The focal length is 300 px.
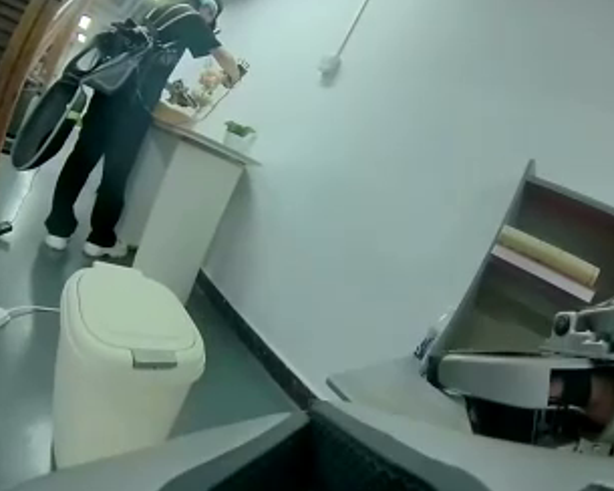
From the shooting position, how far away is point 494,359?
0.184 metres

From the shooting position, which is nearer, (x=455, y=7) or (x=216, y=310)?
(x=455, y=7)

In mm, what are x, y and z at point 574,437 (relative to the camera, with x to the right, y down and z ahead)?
(226, 162, 178)

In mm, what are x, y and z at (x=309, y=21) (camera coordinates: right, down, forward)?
(7, -1357, 1604)

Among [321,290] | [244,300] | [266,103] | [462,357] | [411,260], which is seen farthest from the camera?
[266,103]

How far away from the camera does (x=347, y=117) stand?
49.15 inches

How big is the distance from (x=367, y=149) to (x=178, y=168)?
2.451 ft

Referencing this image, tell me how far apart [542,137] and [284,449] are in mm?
1043

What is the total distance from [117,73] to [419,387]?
1.569 m

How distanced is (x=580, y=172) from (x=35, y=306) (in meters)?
1.761

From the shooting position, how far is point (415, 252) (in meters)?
0.942

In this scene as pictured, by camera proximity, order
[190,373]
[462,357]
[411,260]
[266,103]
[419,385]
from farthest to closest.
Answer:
[266,103] > [411,260] > [419,385] > [190,373] > [462,357]

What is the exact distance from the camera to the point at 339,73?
52.59 inches

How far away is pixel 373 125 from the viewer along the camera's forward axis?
1.150 meters

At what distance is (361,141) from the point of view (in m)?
1.174

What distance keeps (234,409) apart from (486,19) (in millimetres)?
1711

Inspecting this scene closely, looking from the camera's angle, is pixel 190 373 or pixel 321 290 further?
pixel 321 290

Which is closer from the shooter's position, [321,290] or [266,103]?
[321,290]

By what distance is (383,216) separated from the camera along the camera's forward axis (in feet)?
3.424

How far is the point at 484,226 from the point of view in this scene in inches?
32.22

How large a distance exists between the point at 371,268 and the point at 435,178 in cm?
37.5

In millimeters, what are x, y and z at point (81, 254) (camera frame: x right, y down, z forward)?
(-1135, 39, 1335)

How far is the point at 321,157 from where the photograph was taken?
50.77 inches
